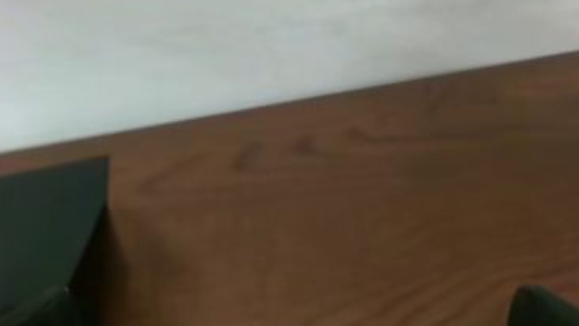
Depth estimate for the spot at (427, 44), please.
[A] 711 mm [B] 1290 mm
A
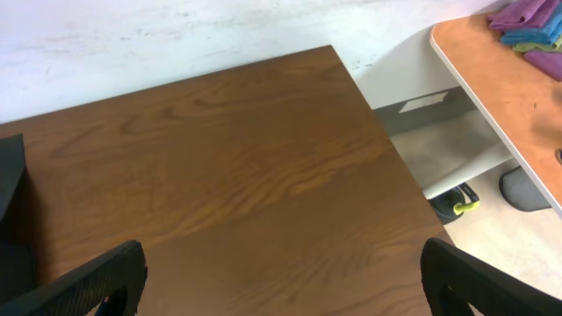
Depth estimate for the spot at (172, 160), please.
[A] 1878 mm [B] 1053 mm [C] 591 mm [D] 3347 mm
C
